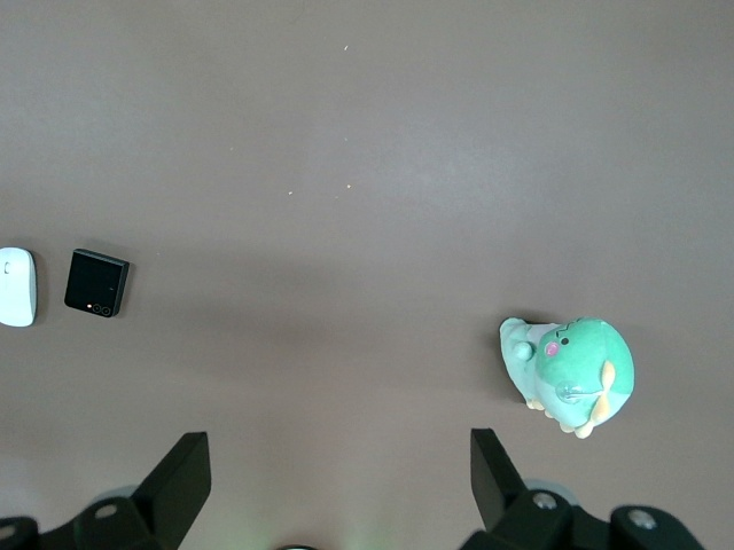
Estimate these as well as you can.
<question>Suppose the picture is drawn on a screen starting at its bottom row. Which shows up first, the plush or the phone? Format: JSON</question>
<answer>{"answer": "the plush"}</answer>
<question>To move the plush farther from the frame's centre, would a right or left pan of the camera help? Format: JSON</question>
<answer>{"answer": "left"}</answer>
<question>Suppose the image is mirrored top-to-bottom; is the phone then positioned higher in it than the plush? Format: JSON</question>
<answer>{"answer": "no"}</answer>
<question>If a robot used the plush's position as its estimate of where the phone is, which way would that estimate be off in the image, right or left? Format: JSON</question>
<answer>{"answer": "right"}</answer>
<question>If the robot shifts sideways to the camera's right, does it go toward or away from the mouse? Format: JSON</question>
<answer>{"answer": "away from"}</answer>
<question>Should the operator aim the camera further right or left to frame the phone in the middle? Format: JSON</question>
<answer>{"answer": "left"}</answer>
